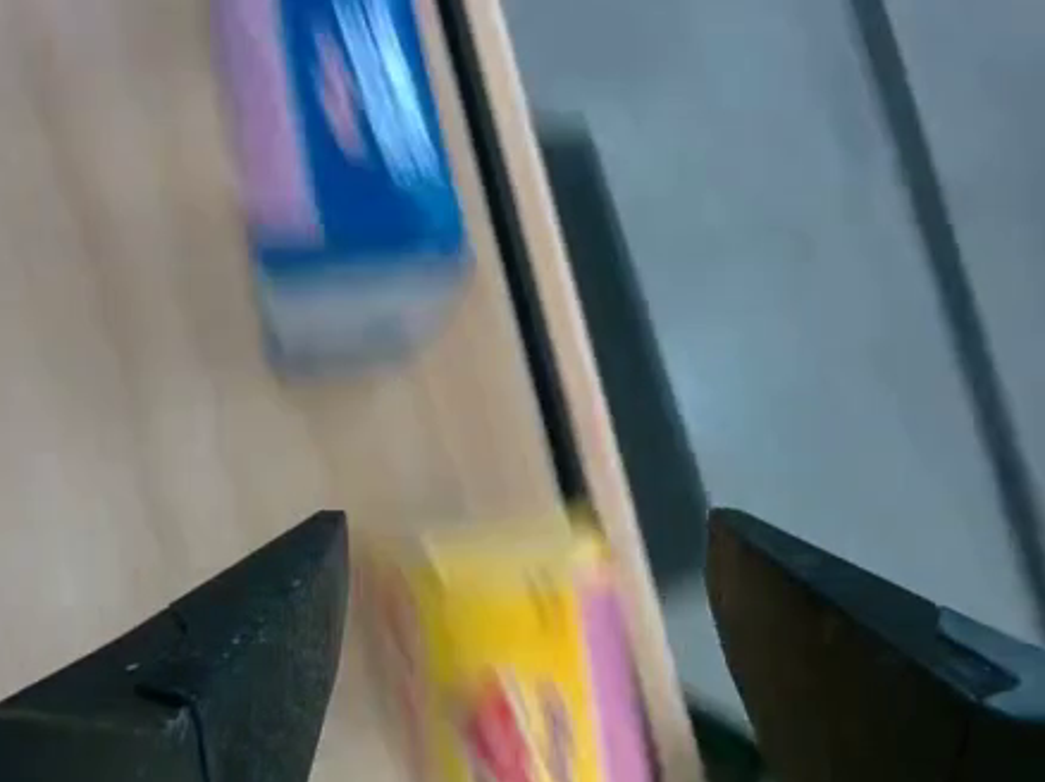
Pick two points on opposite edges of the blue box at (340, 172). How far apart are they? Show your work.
Actual span ≈ 3.9 cm
Edge pixels: (243, 189), (443, 155)
Span in pixels = √((443 - 243)² + (189 - 155)²) = 203 px
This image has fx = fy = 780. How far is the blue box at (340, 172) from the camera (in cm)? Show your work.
Depth = focal length · actual span / span in pixels = 780 · 3.9 / 203 = 15.0 cm
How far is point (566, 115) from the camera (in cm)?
125.1
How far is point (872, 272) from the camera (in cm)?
134.5
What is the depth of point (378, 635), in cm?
25.7
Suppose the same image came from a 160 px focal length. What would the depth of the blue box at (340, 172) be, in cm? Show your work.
Depth = focal length · actual span / span in pixels = 160 · 3.9 / 203 = 3.1 cm
